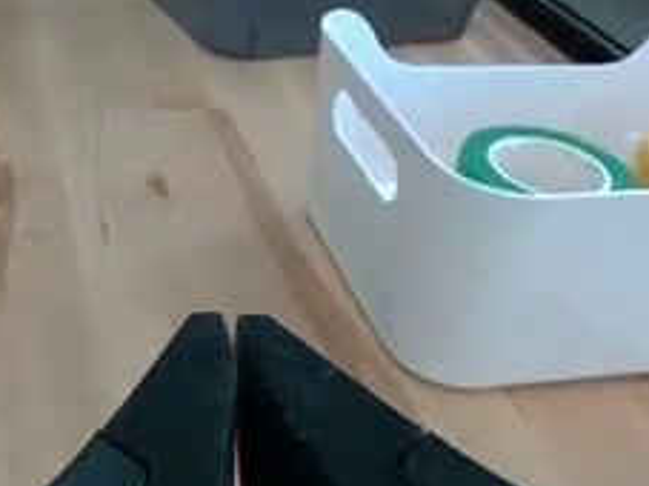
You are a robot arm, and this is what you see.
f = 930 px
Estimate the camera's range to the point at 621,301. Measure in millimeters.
313 mm
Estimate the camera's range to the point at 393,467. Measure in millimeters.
72 mm
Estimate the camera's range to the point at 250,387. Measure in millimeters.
89 mm
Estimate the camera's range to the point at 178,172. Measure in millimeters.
403 mm
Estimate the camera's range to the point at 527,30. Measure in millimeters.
602 mm
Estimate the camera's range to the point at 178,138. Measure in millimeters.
427 mm
